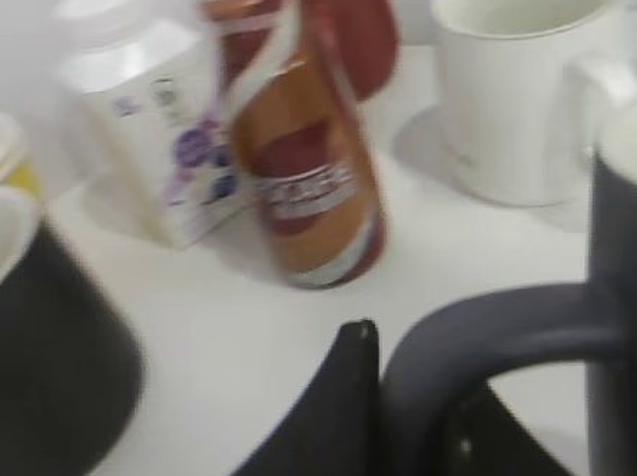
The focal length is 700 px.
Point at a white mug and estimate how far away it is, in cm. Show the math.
Position in the image: (533, 67)
Edges: (441, 93), (627, 65)
Span in the image = √((627 - 441)² + (93 - 65)²) = 188 px
Real span ≈ 8.1 cm
Distance = focal length × real span / span in the image = 700 × 8.1 / 188 = 30.2 cm
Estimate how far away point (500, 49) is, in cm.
28.3
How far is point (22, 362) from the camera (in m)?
0.23
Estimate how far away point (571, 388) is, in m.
0.25
